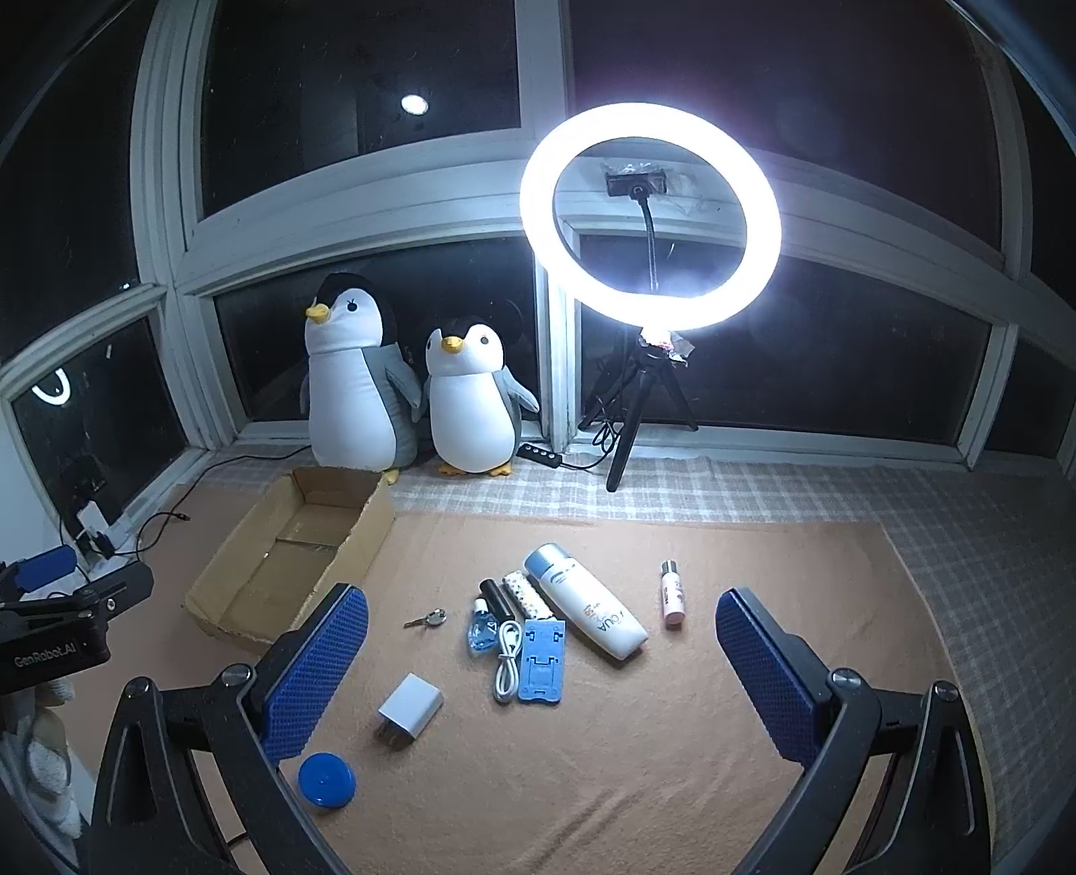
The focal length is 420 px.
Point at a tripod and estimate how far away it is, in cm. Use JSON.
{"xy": [649, 215], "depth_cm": 37.4}
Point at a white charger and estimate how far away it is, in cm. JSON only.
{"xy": [410, 708], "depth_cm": 28.4}
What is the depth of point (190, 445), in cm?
66.2
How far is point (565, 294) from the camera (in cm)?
51.0
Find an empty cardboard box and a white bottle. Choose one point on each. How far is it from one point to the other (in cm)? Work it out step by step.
Empty cardboard box: at (222, 598), depth ≈ 36.5 cm
White bottle: at (588, 602), depth ≈ 36.9 cm
Offset in the image plane ≈ 42.0 cm
Depth offset = 36.9 - 36.5 = 0.4 cm
Distance = √(offset in the image plane² + depth offset²) = √(42.0² + 0.4²) = 42.0 cm
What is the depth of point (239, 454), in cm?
68.0
